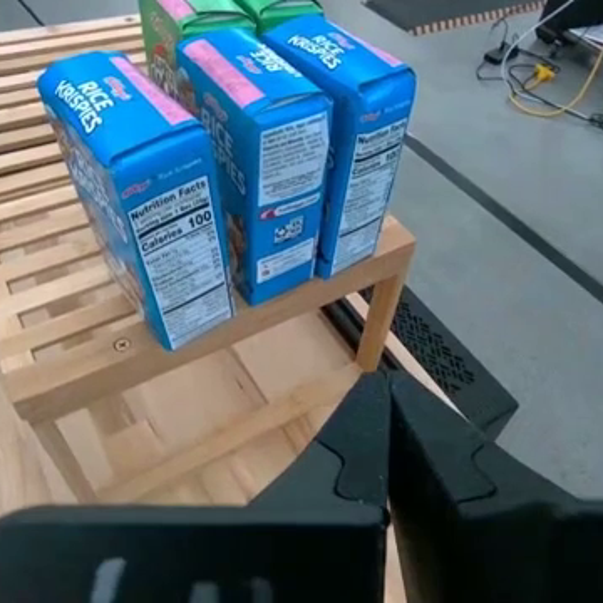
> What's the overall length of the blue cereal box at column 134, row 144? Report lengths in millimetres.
136 mm
